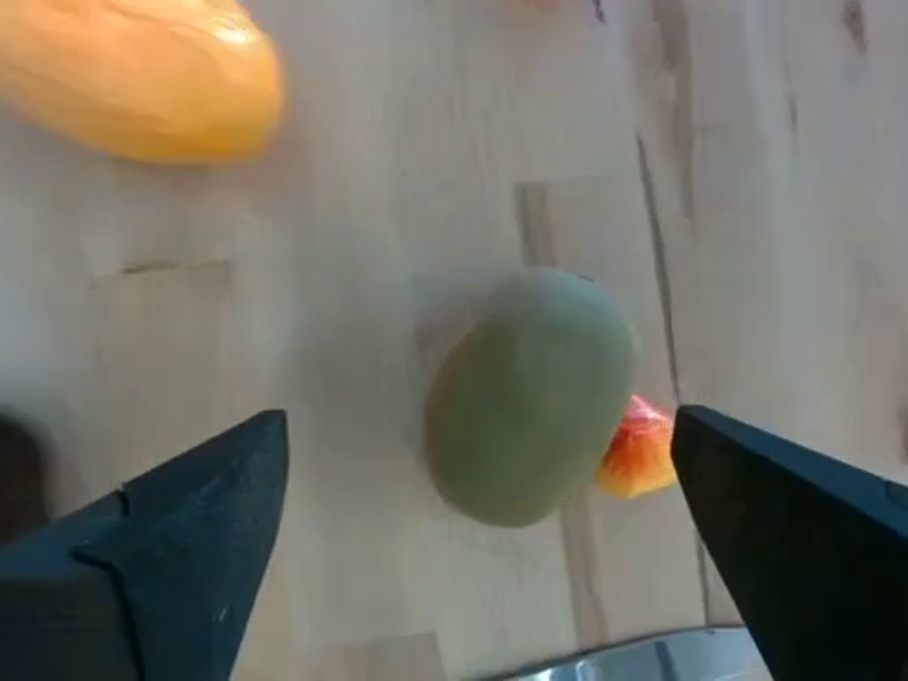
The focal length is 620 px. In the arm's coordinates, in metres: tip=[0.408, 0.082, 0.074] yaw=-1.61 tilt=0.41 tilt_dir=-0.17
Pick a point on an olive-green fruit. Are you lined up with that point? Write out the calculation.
Olive-green fruit: pixel (528, 394)
Where the gripper would land: (471, 421)
Gap right in the picture ≈ 0.014 m
Gap up in the picture ≈ 0.007 m
Picture right, in the arm's axes = (cos(yaw), sin(yaw)) = (cos(-1.61), sin(-1.61)) = (-0.039, -0.999)
Picture up, in the arm's axes = (-sin(yaw), cos(yaw)) = (0.999, -0.039)
Move = gap right × picture right + gap up × picture up = 0.014 × (-0.039, -0.999) + 0.007 × (0.999, -0.039) = (0.006, -0.014) m
Target = tip + move = (0.408, 0.082) + (0.006, -0.014) = (0.414, 0.068) m
Length of the move = √(0.006² + (-0.014)²) = 0.015 m
Lined up (within 0.02 m)? 0.015 < 0.02, so yes
